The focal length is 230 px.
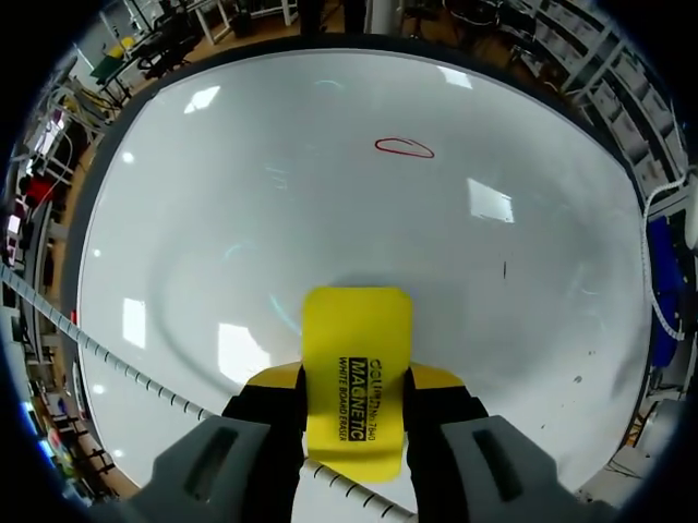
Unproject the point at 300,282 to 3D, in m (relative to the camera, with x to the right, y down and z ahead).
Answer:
(-0.031, 0.009, 0.127)

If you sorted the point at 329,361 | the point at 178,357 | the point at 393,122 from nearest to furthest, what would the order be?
the point at 329,361 < the point at 178,357 < the point at 393,122

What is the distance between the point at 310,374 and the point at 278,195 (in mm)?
106

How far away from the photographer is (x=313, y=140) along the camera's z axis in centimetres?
14.4

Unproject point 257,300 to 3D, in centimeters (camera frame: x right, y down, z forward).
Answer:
(-5.6, 1.9, 12.5)

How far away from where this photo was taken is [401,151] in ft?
0.465

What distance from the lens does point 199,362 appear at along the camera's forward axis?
0.117 m

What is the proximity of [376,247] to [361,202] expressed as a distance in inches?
1.18

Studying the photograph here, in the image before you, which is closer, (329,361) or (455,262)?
(329,361)

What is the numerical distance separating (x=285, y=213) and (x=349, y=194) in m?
0.041

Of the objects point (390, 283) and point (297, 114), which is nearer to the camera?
point (390, 283)

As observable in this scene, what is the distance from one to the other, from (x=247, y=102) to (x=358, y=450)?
0.882 feet

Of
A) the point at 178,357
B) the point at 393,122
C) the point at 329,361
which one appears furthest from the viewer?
the point at 393,122

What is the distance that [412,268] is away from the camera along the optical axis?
12.8 centimetres

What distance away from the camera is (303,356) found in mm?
94

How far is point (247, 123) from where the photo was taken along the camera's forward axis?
149 mm

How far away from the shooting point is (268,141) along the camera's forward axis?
0.473ft

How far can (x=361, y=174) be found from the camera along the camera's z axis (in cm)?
13.8

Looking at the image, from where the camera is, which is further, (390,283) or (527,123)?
(527,123)

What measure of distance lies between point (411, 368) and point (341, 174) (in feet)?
0.388

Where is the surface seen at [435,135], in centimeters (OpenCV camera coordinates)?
(6.1, -9.9, 14.5)

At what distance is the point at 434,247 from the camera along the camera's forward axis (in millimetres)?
130

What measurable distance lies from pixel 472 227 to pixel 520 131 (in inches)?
5.48
